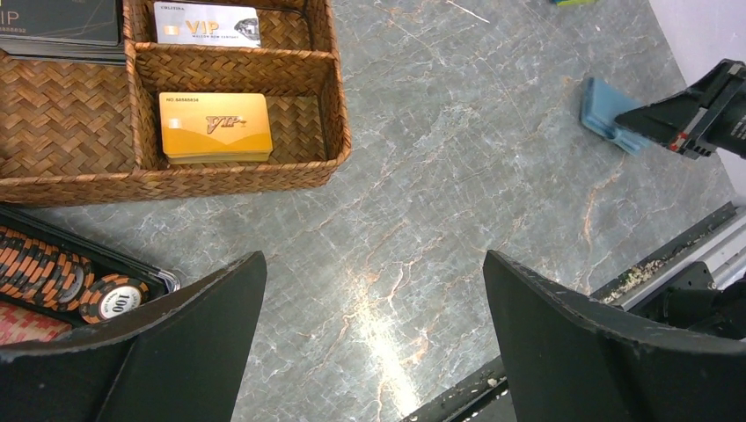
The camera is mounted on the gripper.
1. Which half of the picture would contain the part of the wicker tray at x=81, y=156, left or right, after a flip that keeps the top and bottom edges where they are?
right
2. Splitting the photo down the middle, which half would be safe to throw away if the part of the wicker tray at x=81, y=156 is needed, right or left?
right
